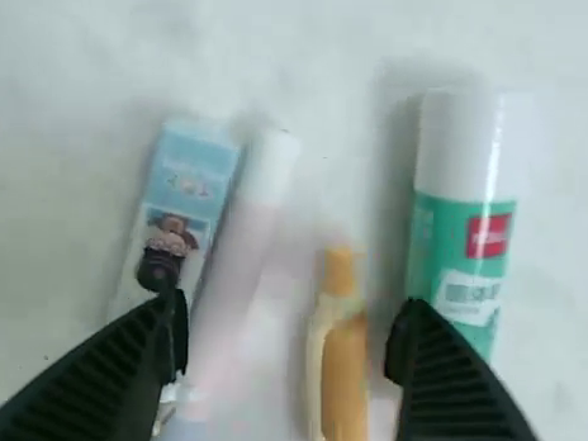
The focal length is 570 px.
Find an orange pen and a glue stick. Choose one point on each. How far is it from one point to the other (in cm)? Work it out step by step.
Orange pen: at (342, 344), depth ~ 13.0 cm
Glue stick: at (459, 204), depth ~ 10.9 cm
Offset across the image ~ 3.6 cm
Depth offset = 13.0 - 10.9 = 2.1 cm
Distance = sqrt(offset across the image**2 + depth offset**2) = sqrt(3.6**2 + 2.1**2) = 4.2 cm
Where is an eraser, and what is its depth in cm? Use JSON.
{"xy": [193, 186], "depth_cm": 11.4}
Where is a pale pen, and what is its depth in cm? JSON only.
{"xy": [235, 257], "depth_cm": 12.4}
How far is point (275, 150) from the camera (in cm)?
11.8
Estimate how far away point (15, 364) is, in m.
0.144
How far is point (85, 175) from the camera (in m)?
0.126
